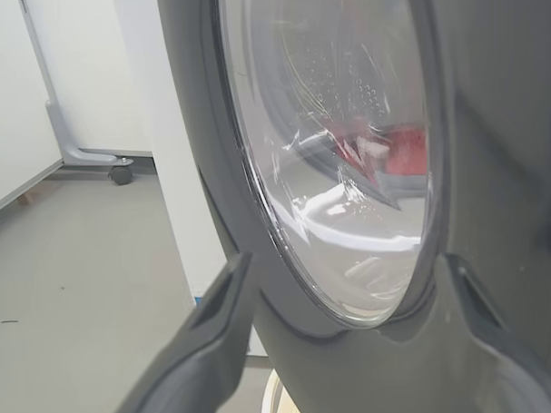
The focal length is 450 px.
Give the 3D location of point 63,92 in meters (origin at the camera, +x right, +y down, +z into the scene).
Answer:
(-0.516, -0.282, 1.204)

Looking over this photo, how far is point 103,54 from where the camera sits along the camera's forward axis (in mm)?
1129

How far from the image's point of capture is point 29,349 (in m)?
0.735

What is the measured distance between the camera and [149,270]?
2.896 feet

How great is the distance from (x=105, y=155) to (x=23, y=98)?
21.8cm

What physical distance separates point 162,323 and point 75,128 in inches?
27.91

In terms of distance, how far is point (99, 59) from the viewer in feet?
3.736

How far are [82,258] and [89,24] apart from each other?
54.4 centimetres

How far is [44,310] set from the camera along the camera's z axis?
0.811m

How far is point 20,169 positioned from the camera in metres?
1.136

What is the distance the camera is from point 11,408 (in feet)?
2.102

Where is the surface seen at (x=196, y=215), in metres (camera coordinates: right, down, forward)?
(-0.094, 0.012, 0.572)

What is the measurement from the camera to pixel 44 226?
1.055m

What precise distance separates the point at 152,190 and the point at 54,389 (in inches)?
23.07

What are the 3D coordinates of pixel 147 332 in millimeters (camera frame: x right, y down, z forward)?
(-199, 201, 740)

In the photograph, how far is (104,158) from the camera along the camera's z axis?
1.247 metres
